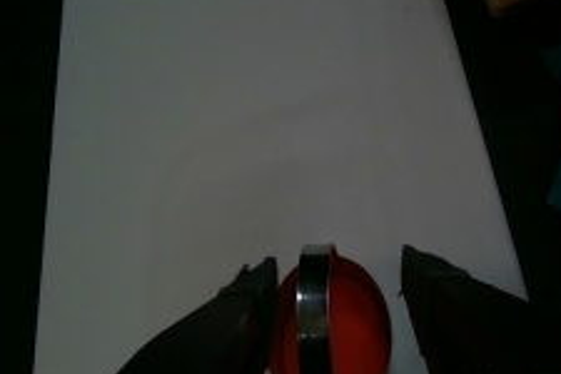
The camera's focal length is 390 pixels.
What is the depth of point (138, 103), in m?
0.256
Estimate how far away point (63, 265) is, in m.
0.231
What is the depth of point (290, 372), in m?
0.182
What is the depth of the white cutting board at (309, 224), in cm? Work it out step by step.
True size ≈ 26.7 cm
Edges: (48, 224), (504, 224)
Size in the image = 504 - 48 = 456 px
Distance from the camera = focal length * true size / size in the image = 390 * 26.7 / 456 = 22.8 cm
